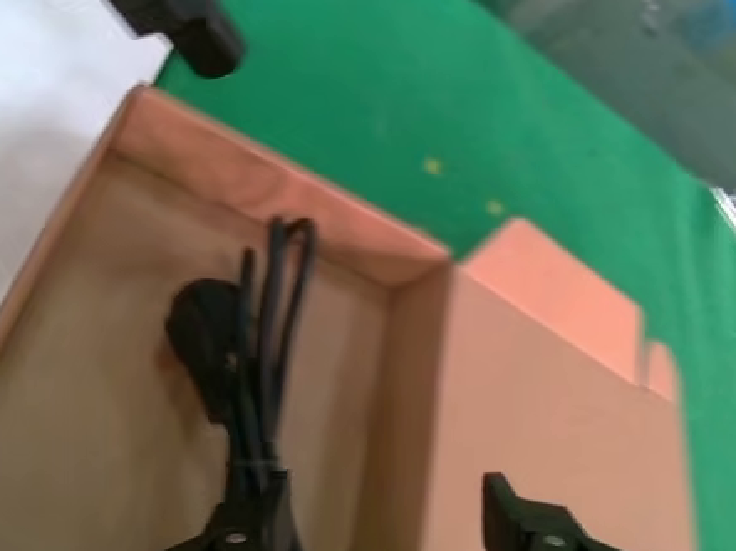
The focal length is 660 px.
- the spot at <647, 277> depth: 56.9 cm
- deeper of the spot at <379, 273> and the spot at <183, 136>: The spot at <379, 273>
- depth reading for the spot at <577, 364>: 40.6 cm
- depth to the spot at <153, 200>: 33.0 cm
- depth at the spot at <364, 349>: 36.7 cm
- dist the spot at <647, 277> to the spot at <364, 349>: 32.0 cm
